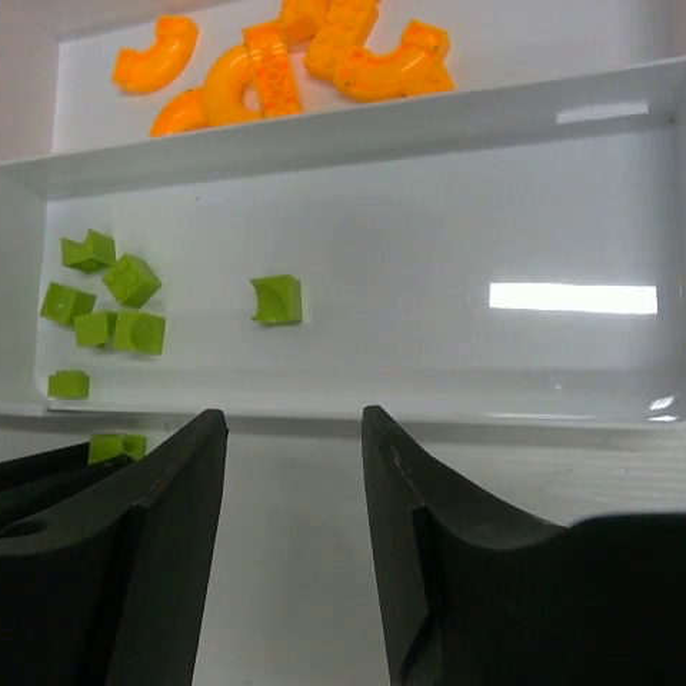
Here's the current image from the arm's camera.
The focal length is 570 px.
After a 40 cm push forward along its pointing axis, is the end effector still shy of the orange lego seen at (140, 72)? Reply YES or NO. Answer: NO.
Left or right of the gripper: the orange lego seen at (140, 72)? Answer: It's left for the orange lego seen at (140, 72).
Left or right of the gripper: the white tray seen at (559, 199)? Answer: Right, as far as I can tell.
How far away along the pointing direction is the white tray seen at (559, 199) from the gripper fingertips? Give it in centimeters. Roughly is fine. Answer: 8 cm or so.
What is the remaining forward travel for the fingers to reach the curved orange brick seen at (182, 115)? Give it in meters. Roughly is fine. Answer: Close to 0.14 m.
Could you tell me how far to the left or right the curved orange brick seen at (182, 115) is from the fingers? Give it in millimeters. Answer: My estimate is 49 mm to the left.
